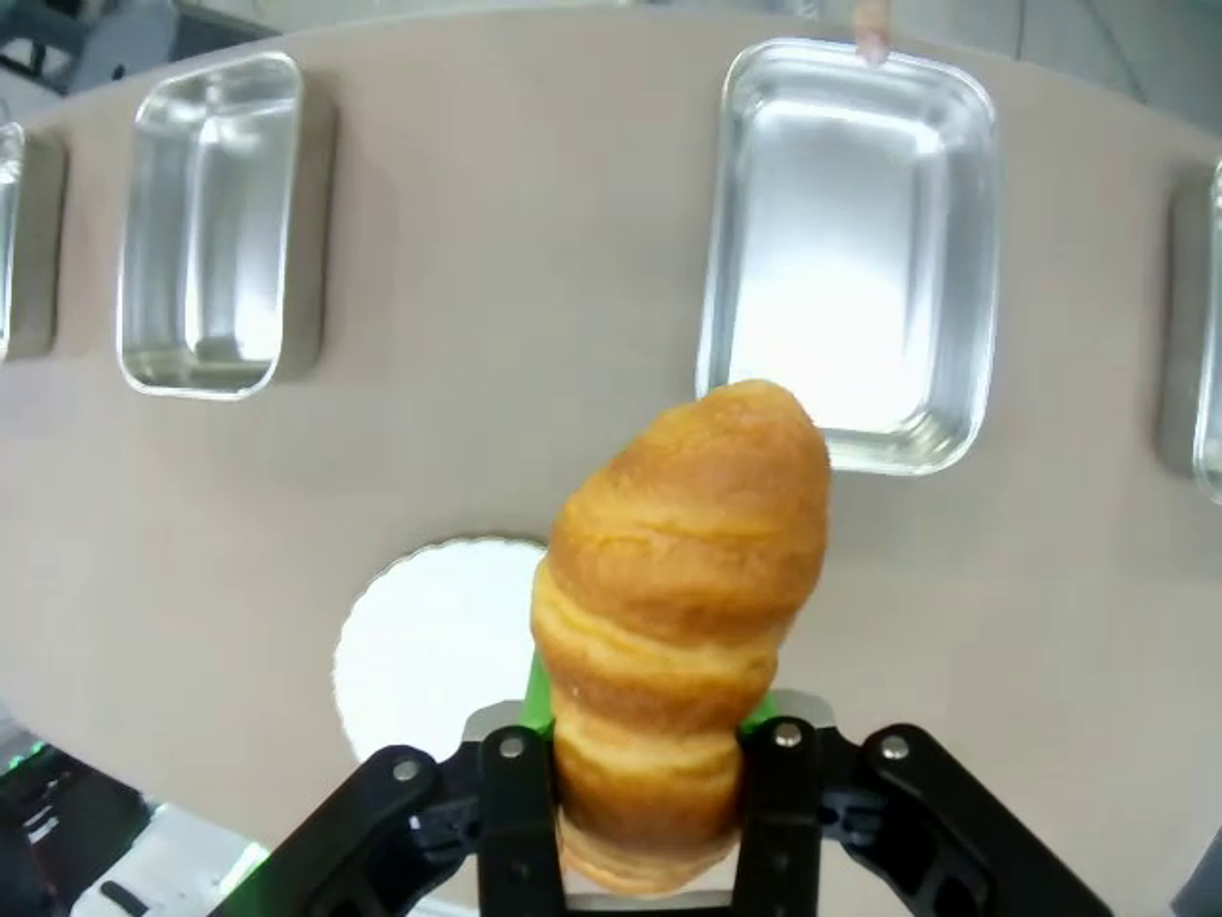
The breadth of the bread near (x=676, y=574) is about 4.2 cm.
